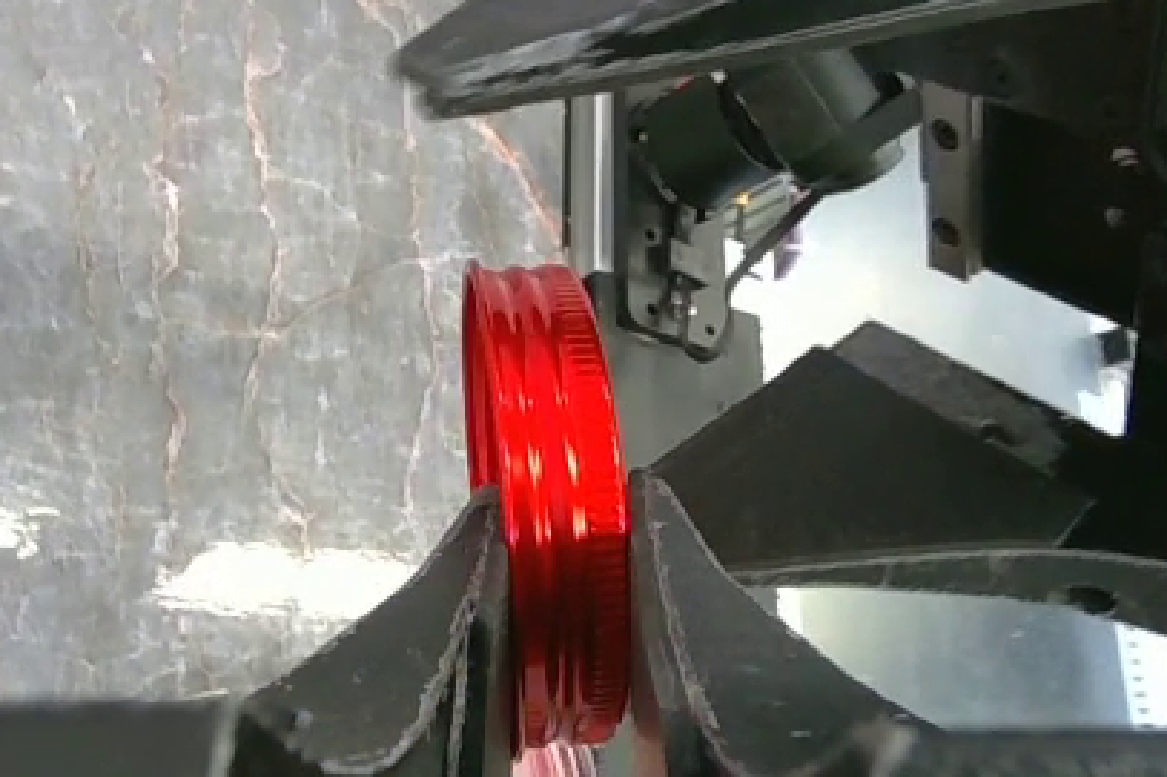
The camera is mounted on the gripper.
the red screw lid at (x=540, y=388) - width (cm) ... 1.3
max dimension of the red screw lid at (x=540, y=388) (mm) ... 56
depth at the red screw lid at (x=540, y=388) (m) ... 0.123
